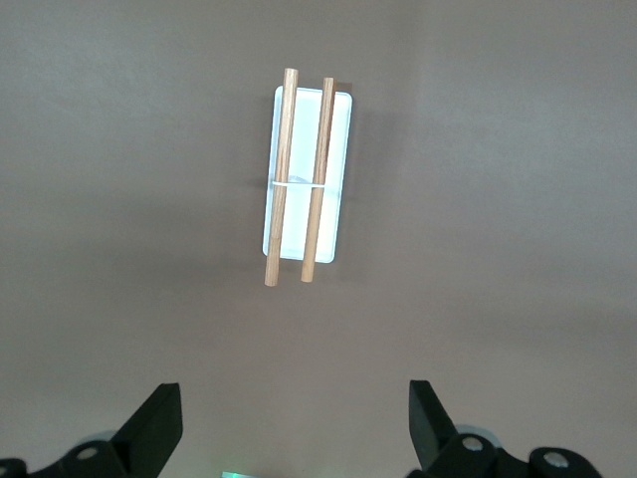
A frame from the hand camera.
Q1. Quick one: depth of pixel (179, 416)? In metres, please.
A1. 0.150 m

Q2. Say the depth of pixel (456, 355). In metres, please.
A2. 0.599 m

Q3. is pixel (183, 179) closer than 0.8 m to the camera
(Y/N)
A3. Y

